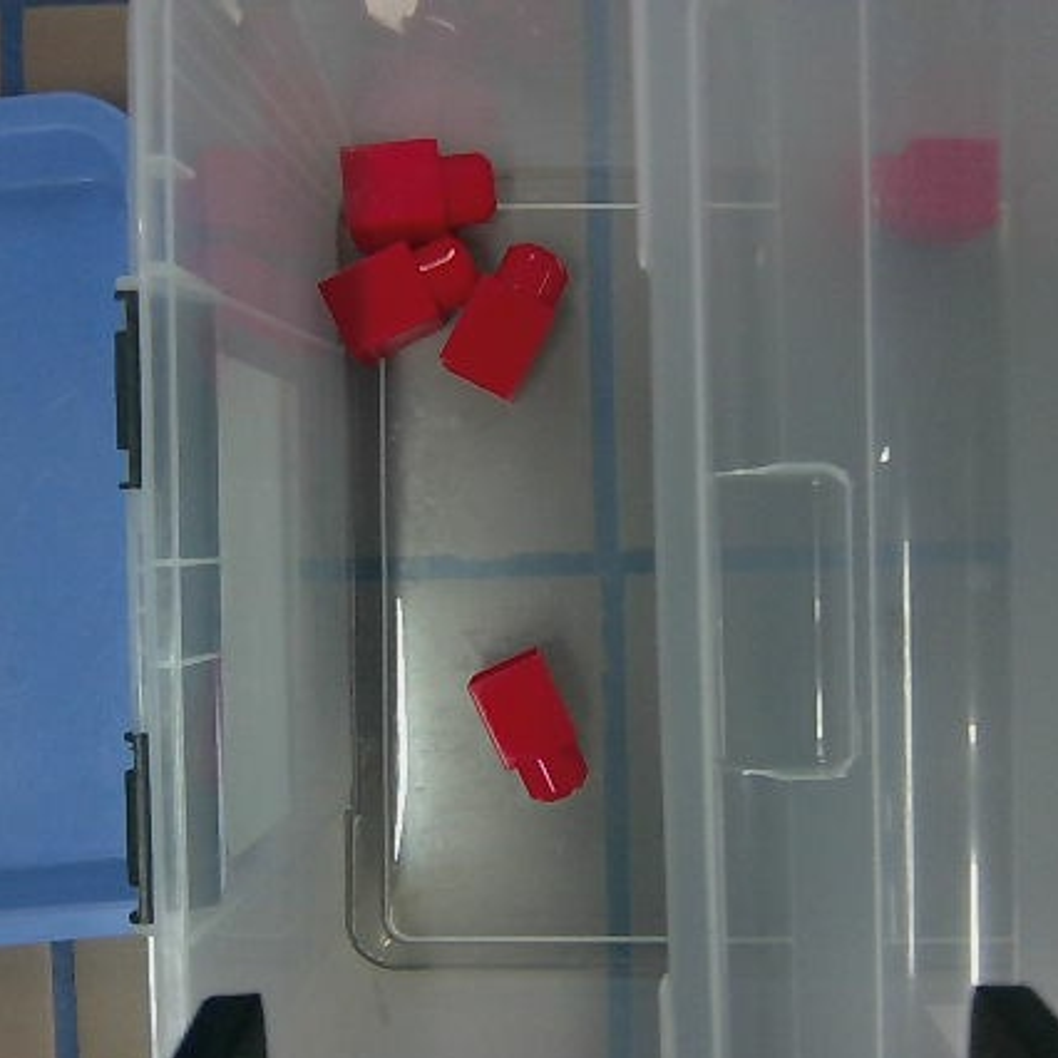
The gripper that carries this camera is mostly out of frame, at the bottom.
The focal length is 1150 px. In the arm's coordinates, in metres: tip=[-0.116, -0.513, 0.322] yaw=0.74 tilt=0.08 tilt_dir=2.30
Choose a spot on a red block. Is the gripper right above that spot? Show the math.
Red block: pixel (517, 696)
Going straight down, the gripper lands at: (559, 728)
Gap right in the image ≈ -0.015 m
Gap up in the image ≈ 0.013 m
Image right, in the arm's axes = (cos(yaw), sin(yaw)) = (cos(0.74), sin(0.74)) = (0.738, 0.674)
Image up, in the arm's axes = (-sin(yaw), cos(yaw)) = (-0.674, 0.738)
Move = gap right × image right + gap up × image up = -0.015 × (0.738, 0.674) + 0.013 × (-0.674, 0.738) = (-0.020, -0.001) m
New position = tip + move = (-0.116, -0.513) + (-0.020, -0.001) = (-0.136, -0.514) m
Distance to move = √((-0.020)² + (-0.001)²) = 0.02002 m
Lined up (within 0.02 m)? 0.02002 ≥ 0.02, so no
